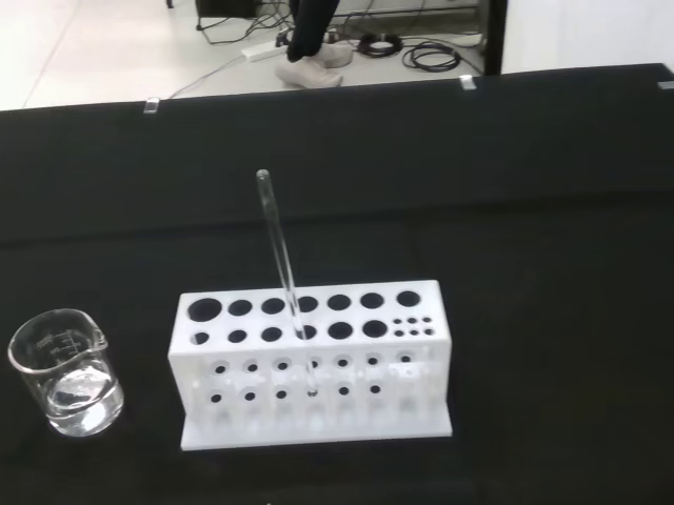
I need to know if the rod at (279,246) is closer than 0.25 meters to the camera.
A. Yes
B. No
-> B
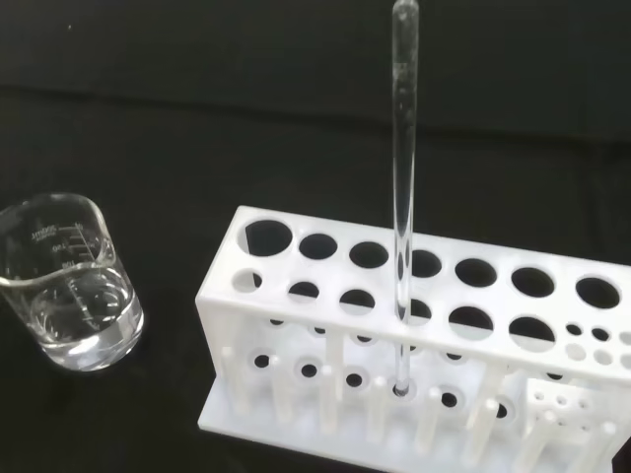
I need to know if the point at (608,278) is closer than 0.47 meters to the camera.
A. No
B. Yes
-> B
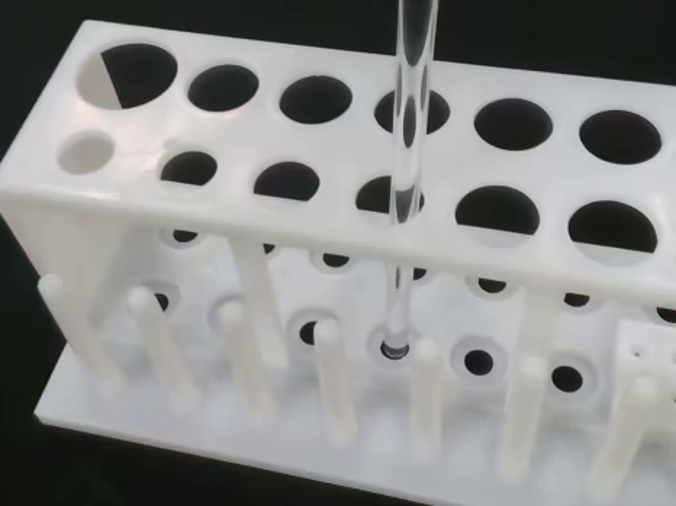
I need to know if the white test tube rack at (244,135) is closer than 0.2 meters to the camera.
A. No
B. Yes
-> A
